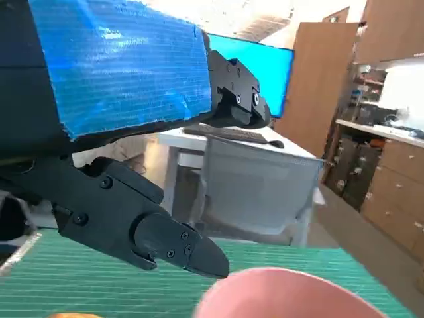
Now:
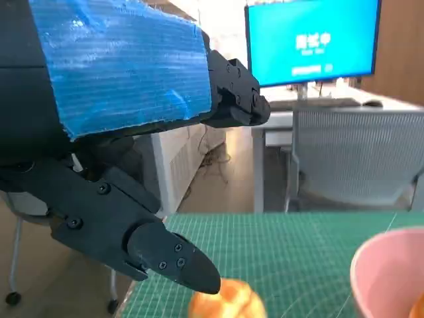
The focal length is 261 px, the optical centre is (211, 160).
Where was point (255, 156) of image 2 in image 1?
[168, 173]
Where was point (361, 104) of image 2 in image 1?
[267, 142]
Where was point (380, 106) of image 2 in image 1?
[282, 147]
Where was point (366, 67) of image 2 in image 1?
[276, 110]
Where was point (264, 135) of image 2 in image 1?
[178, 155]
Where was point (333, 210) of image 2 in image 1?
[230, 235]
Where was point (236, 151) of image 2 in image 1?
[154, 164]
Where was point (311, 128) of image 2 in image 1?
[221, 156]
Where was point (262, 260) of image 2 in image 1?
[135, 287]
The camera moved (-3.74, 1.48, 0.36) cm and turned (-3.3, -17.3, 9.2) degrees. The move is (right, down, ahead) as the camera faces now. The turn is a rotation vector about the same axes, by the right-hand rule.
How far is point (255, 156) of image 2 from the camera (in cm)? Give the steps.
In image 1: (168, 173)
Lens distortion: small
With the camera's turn undone = (168, 173) rotated by (3.3, 17.3, -9.2) degrees = (249, 158)
Parallax in x = 249 - 255 = -6 px, too small to triangulate
Estimated depth ≈ 150.3 cm
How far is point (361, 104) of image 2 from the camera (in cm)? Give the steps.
In image 1: (267, 142)
Lens distortion: small
With the camera's turn undone = (267, 142) rotated by (3.3, 17.3, -9.2) degrees = (353, 107)
Parallax in x = 353 - 361 = -8 px, too small to triangulate
Estimated depth ≈ 112.5 cm
